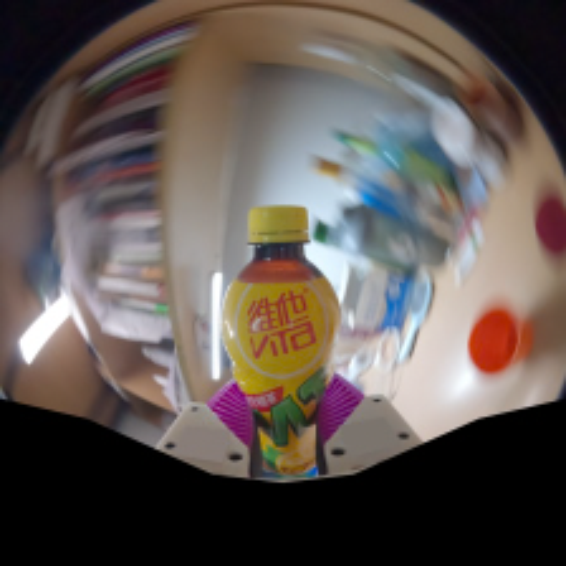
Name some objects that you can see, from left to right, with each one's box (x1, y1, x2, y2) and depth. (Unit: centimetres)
1. book: [86, 177, 157, 215]; 28.0 cm
2. book: [86, 195, 157, 217]; 29.8 cm
3. book: [96, 275, 167, 298]; 35.5 cm
4. book: [99, 263, 164, 280]; 35.4 cm
5. book: [104, 210, 162, 230]; 31.0 cm
6. book: [109, 243, 162, 258]; 34.1 cm
7. book: [111, 298, 169, 316]; 41.8 cm
8. blue white package: [379, 273, 414, 331]; 42.9 cm

